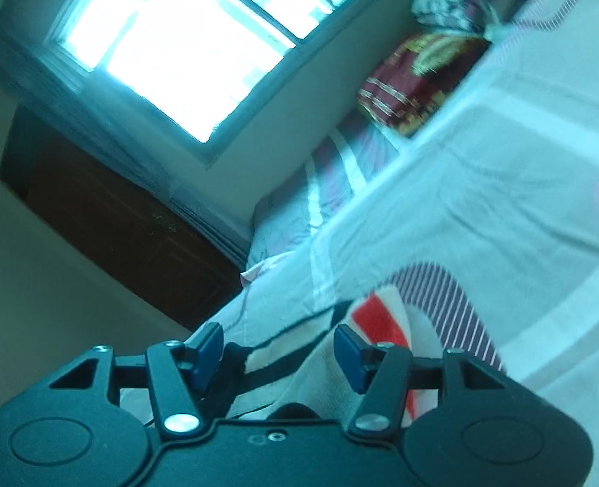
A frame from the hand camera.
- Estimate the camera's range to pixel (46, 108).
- 51.7 in from the camera.
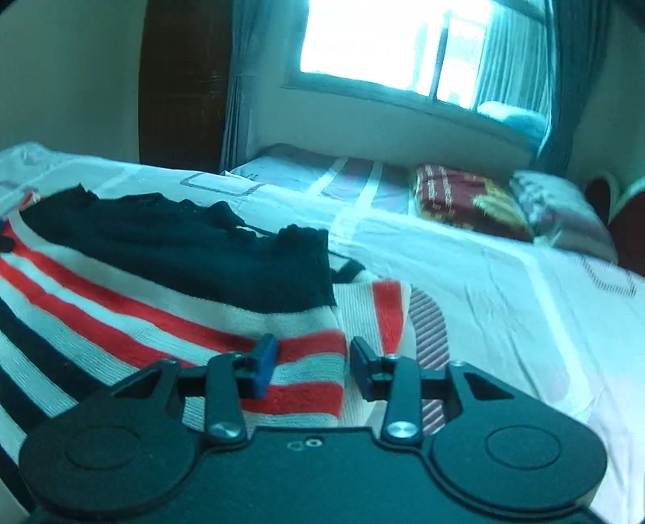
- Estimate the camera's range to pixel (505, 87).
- 79.0 in from the camera.
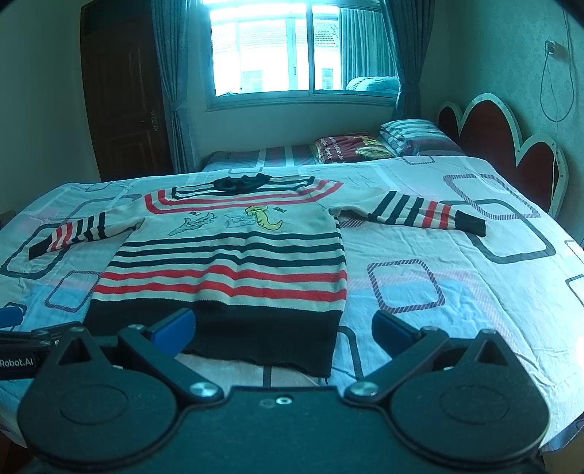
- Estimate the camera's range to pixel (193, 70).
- 66.0 in from the camera.
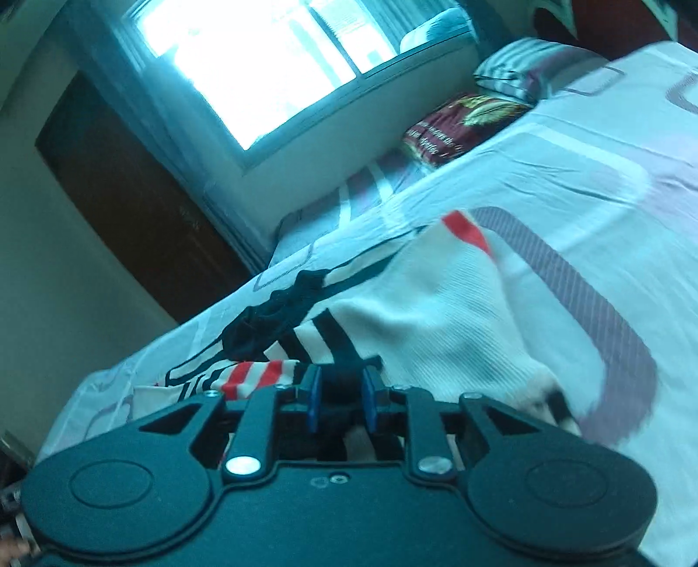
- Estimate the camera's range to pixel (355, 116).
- 61.8 in from the camera.
